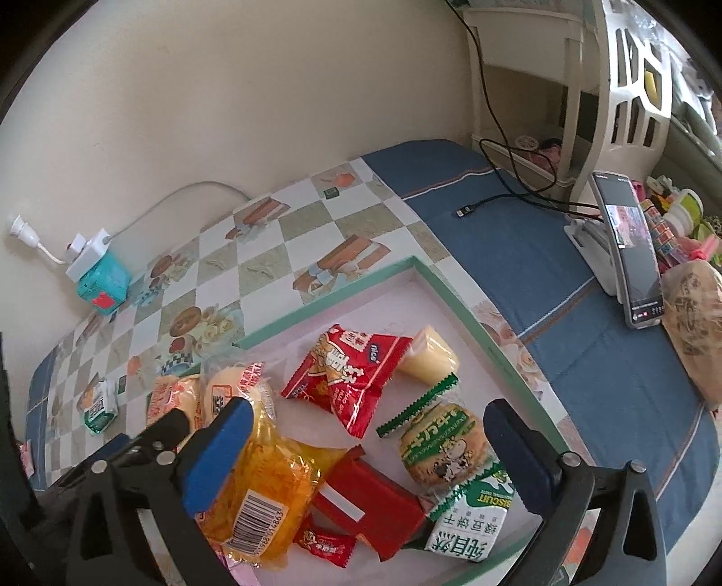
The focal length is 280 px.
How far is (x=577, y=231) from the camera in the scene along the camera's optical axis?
252 mm

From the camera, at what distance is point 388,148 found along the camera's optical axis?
0.429 meters

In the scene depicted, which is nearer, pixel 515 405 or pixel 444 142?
pixel 515 405

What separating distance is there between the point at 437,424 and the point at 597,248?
0.282 m

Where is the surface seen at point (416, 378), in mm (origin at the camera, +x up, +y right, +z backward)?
(-42, 35, -187)

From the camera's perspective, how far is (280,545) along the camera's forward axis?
0.117 metres

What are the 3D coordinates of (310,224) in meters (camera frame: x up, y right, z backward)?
(0.120, -0.070, -0.335)

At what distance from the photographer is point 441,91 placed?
14.41 inches

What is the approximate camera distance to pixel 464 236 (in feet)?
0.916

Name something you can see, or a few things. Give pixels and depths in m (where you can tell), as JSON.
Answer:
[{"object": "yellow pack", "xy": [266, 487], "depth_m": 0.125}, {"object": "green-rimmed tray", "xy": [361, 282], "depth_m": 0.235}, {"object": "green biscuit pack", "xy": [445, 446], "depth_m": 0.138}, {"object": "cable", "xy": [465, 212]}, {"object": "stand", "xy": [596, 252], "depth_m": 0.231}, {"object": "red box", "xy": [370, 501], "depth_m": 0.137}]

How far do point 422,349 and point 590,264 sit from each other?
0.763 ft

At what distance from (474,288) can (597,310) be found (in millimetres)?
135

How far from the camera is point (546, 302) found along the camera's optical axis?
0.220 m

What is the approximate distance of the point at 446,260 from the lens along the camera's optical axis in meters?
0.264

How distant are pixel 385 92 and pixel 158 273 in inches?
18.99

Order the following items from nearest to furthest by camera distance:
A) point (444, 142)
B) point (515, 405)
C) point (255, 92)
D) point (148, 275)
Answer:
point (515, 405), point (255, 92), point (148, 275), point (444, 142)

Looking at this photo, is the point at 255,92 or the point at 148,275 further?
the point at 148,275

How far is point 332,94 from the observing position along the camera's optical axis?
1.075ft
